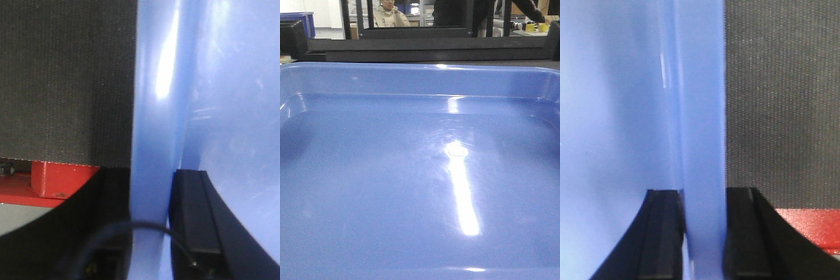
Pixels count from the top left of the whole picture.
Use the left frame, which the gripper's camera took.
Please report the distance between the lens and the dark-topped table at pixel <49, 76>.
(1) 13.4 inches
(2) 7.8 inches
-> (2) 7.8 inches
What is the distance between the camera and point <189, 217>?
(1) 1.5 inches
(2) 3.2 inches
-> (2) 3.2 inches
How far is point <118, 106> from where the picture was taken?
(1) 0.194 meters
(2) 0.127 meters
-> (1) 0.194 meters
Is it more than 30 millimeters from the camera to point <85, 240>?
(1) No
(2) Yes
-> (2) Yes
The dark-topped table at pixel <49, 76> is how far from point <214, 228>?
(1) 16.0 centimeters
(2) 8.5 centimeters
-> (1) 16.0 centimeters
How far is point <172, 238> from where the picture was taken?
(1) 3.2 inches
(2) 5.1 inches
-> (1) 3.2 inches
